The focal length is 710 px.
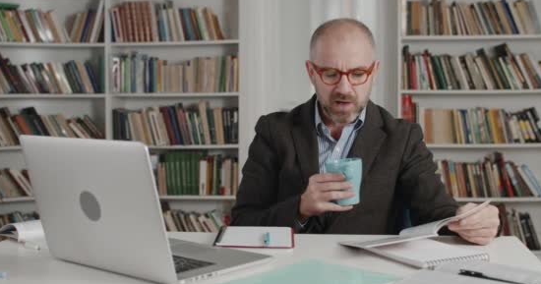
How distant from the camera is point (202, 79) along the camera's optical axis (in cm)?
445

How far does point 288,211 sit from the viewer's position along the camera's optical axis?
1.86 metres

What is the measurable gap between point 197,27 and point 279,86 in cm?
65

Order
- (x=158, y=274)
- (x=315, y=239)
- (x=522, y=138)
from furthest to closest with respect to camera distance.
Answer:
(x=522, y=138)
(x=315, y=239)
(x=158, y=274)

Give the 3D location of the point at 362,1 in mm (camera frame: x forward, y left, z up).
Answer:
(4597, -593, 907)

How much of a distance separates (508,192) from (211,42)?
6.61ft

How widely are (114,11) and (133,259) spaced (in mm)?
3377

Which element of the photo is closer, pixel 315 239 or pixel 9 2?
pixel 315 239

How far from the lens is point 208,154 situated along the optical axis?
4.58 meters

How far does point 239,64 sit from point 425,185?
102 inches

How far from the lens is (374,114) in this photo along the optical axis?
2.11 meters

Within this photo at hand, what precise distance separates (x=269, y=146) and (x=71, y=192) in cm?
88

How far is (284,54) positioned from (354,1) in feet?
1.85

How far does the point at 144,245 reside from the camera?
1.27 meters

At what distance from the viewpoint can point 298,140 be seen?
2103mm

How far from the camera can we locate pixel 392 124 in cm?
209

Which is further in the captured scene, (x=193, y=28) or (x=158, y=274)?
(x=193, y=28)

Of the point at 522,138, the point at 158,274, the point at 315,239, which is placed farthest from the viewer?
the point at 522,138

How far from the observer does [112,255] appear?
53.3 inches

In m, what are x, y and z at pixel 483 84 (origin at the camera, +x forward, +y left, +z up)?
(4.27, -1.27, 0.35)

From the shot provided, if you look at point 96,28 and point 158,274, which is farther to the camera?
point 96,28

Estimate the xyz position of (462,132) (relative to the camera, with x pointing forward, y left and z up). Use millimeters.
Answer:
(4323, -1162, 60)

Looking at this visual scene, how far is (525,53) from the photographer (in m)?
4.31
